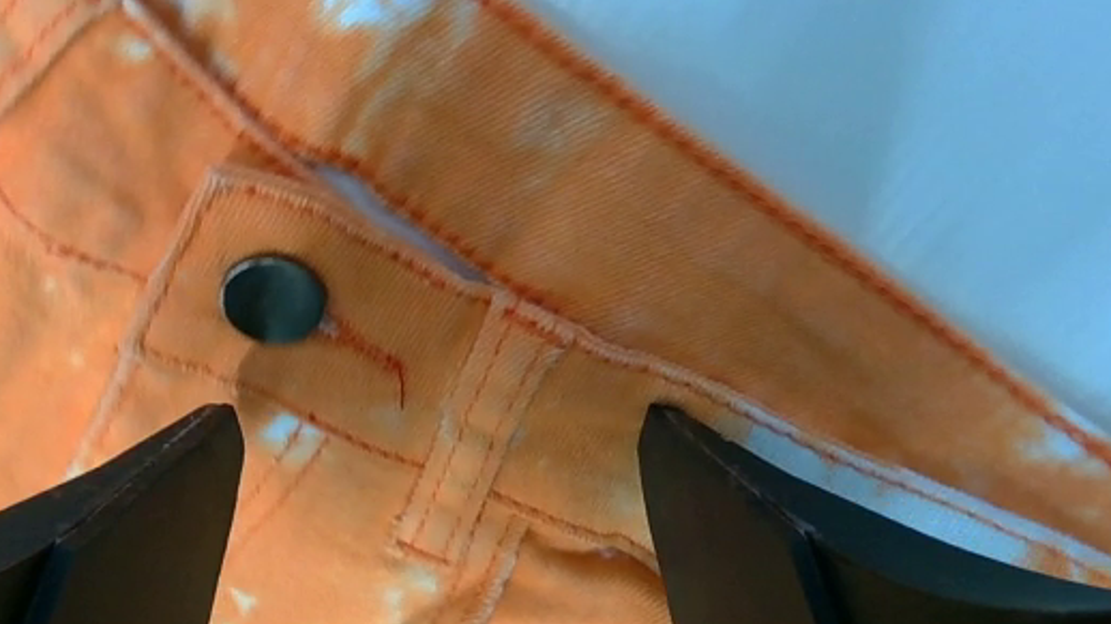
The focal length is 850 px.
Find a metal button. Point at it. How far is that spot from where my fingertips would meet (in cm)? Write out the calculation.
Where the fingertips would meet: pixel (436, 428), depth ≈ 14.9 cm
Metal button: pixel (277, 296), depth ≈ 14.1 cm
Forward = object depth - fingertip depth = 14.1 - 14.9 = -0.8 cm
Right of the fingertips ≈ -2.6 cm
Down from the fingertips ≈ -2.3 cm
Straight-line distance = √(forward² + right² + down²) = √((-0.8)² + (-2.6)² + (-2.3)²) = 3.6 cm
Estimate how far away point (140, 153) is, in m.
0.140
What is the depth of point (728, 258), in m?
0.134
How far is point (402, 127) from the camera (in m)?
0.135
